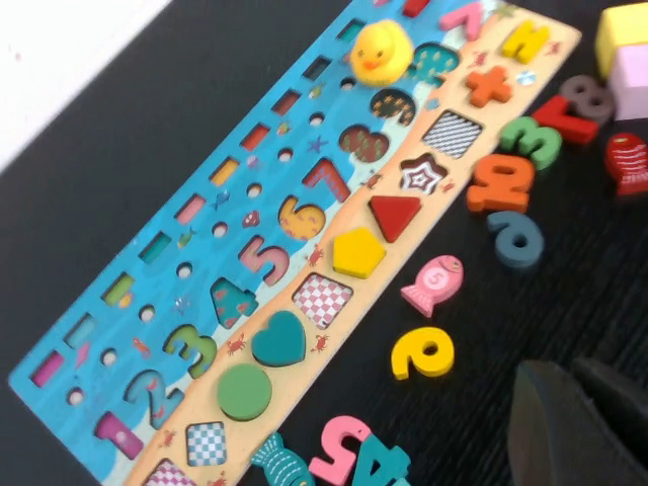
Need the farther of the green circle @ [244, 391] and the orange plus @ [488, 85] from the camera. The orange plus is further.
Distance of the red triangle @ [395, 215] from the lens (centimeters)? The depth is 42.2 cm.
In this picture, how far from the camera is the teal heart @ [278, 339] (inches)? It's roughly 15.7 in from the lens.
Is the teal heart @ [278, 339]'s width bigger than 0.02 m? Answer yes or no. yes
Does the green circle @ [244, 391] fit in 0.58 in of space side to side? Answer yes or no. no
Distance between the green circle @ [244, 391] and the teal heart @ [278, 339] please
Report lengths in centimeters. It comes to 3.9 cm.
